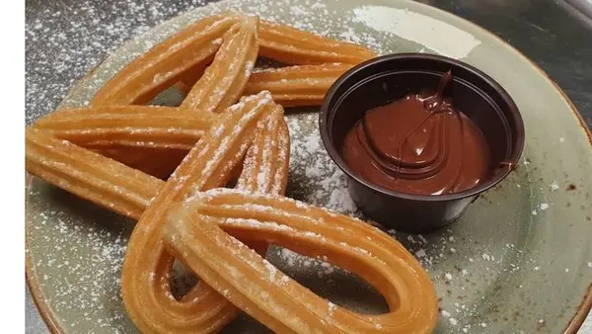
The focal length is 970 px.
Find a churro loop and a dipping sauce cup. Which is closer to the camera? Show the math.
Churro loop: pixel (166, 61), depth ≈ 36.8 cm
Dipping sauce cup: pixel (402, 174), depth ≈ 32.6 cm
Depths: 32.6 < 36.8
Closer to the camera: dipping sauce cup
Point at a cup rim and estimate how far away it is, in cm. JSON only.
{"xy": [404, 195], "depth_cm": 31.5}
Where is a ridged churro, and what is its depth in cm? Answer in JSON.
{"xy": [126, 125], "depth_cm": 34.1}
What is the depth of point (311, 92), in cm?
37.1
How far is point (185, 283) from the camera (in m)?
0.326
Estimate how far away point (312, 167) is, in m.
0.364
